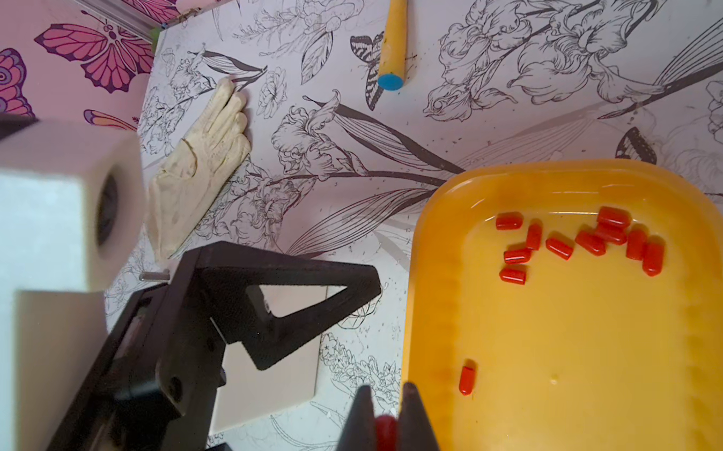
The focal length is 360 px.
[INFO] the point at 218,125 vs the point at 32,248 farther: The point at 218,125
[INFO] the point at 305,130 depth value: 16.7 inches
[INFO] distance camera to the point at 680,380: 8.0 inches
[INFO] distance camera to the point at 113,19: 27.1 inches
[INFO] depth at the point at 442,276: 10.6 inches
[INFO] the point at 17,201 range from camera: 2.9 inches
